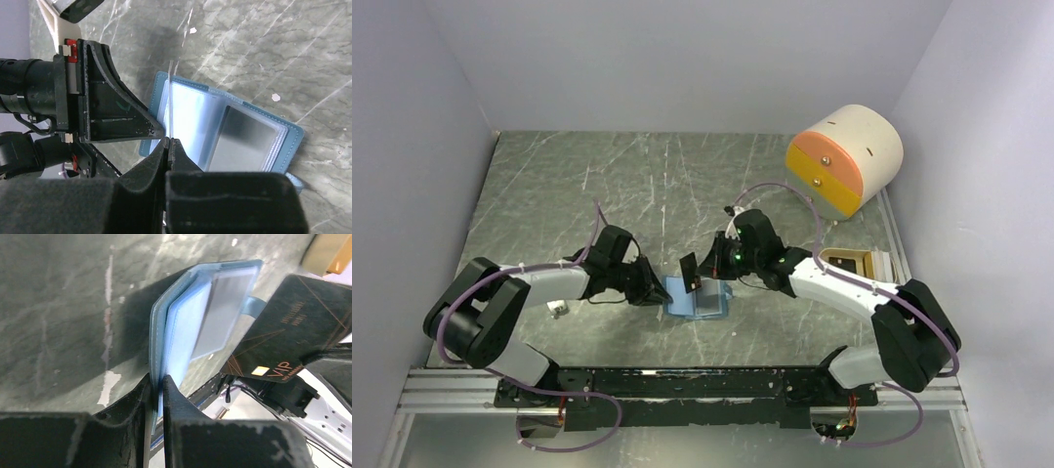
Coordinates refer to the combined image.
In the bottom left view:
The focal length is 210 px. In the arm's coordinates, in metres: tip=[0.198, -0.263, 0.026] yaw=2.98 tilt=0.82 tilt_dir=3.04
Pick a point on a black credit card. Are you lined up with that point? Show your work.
Black credit card: pixel (293, 331)
Where the gripper would land, going straight down: (136, 358)
Offset right in the picture ≈ 0.056 m
Offset up in the picture ≈ 0.043 m
Picture right, in the arm's axes = (cos(yaw), sin(yaw)) = (cos(2.98), sin(2.98)) = (-0.987, 0.161)
Picture up, in the arm's axes = (-sin(yaw), cos(yaw)) = (-0.161, -0.987)
Move = offset right × picture right + offset up × picture up = 0.056 × (-0.987, 0.161) + 0.043 × (-0.161, -0.987) = (-0.062, -0.033) m
Target = tip + move = (0.198, -0.263) + (-0.062, -0.033) = (0.136, -0.296) m
Length of the move = √((-0.062)² + (-0.033)²) = 0.070 m
Lined up (within 0.02 m)? 0.070 ≥ 0.02, so no
